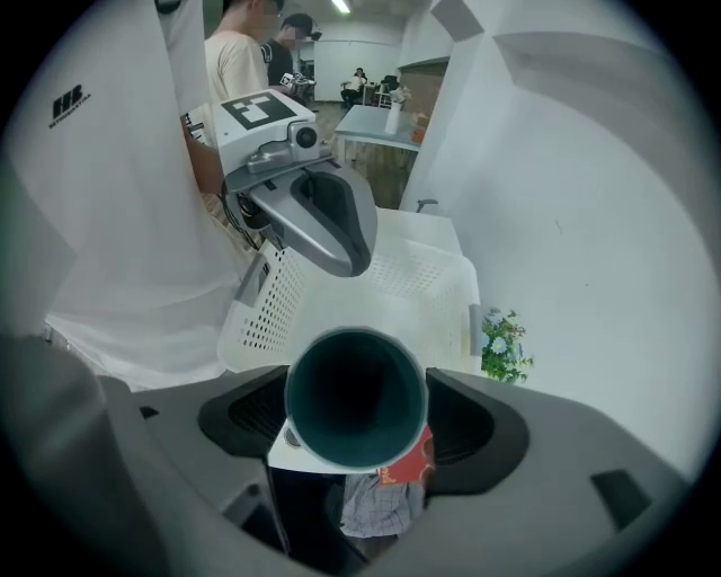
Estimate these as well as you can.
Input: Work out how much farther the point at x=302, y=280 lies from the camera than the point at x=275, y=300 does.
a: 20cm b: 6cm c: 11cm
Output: c
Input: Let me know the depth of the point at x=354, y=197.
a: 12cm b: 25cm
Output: a
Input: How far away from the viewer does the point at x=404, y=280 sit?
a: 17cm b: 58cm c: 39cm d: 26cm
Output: c
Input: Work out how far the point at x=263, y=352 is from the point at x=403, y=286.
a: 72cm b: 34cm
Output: b
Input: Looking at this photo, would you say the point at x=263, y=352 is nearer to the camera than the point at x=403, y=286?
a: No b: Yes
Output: b
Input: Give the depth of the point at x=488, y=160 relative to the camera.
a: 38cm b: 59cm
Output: b
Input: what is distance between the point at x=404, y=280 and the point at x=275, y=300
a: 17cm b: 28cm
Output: b
